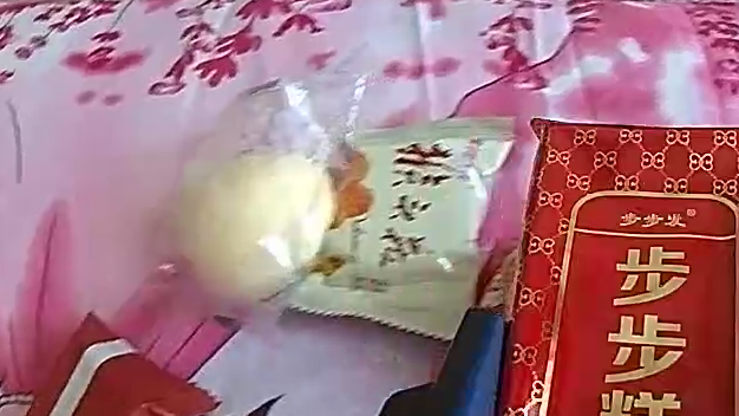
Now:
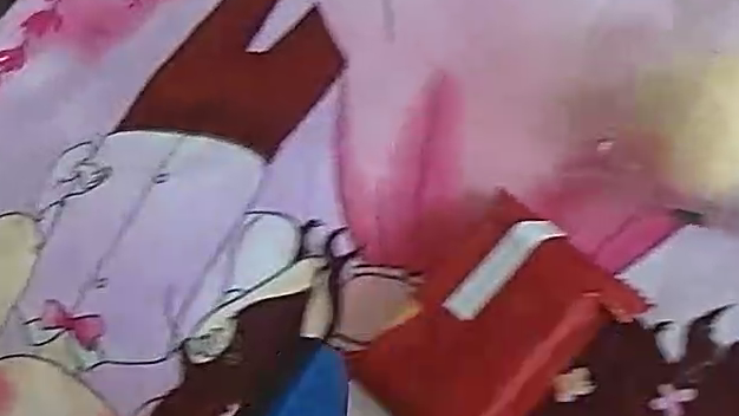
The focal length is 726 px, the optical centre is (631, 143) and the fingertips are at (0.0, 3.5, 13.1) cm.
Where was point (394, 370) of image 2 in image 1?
out of view
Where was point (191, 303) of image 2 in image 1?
out of view
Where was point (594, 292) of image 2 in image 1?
[150, 401]
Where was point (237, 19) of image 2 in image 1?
out of view
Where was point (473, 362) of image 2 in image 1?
out of view
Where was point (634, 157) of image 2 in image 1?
[184, 268]
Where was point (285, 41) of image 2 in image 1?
out of view
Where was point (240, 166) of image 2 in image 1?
out of view
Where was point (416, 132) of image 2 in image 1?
[36, 269]
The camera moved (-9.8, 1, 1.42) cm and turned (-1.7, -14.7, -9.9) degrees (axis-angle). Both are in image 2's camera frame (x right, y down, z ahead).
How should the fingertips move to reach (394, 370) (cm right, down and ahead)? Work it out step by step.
Same point in image 1: out of view, so can't triangulate
Estimated depth ≈ 17.5 cm
Right of the camera ≈ -6.2 cm
Down from the camera ≈ 5.9 cm
Offset = (right, down, depth) − fingertips = (-6.2, 5.9, 17.5) − (0.0, 3.5, 13.1) = (-6.2, 2.4, 4.4) cm
Would closing now pinch that exact spot? no
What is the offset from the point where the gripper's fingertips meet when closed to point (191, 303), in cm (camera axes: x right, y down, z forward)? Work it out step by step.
Same point in image 1: out of view, so can't triangulate
Estimated depth ≈ 19.5 cm
Right of the camera ≈ -13.9 cm
Down from the camera ≈ 5.1 cm
Offset = (right, down, depth) − fingertips = (-13.9, 5.1, 19.5) − (0.0, 3.5, 13.1) = (-13.9, 1.6, 6.4) cm
Would closing now pinch that exact spot? no
